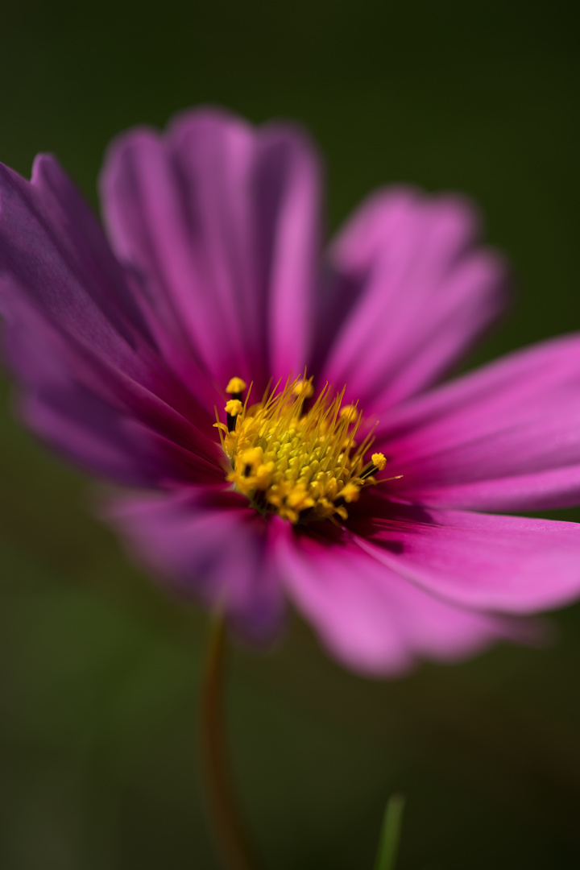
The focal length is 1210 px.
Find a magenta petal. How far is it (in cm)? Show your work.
Pixel: (221, 238)
Edge pixels: (177, 120), (276, 376)
Size in the image = √((276 − 177)² + (376 − 120)²) = 274 px
Actual size ≈ 2.5 cm
Depth = focal length × actual size / size in the image = 1210 × 2.5 / 274 = 11.0 cm
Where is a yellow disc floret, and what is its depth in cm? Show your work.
Pixel: (298, 453)
Edge pixels: (218, 421), (373, 482)
Size in the image = √((373 − 218)² + (482 − 421)²) = 167 px
Actual size ≈ 1.4 cm
Depth = focal length × actual size / size in the image = 1210 × 1.4 / 167 = 10.1 cm
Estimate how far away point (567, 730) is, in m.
0.143
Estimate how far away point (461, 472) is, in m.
0.105
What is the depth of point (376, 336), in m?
0.114
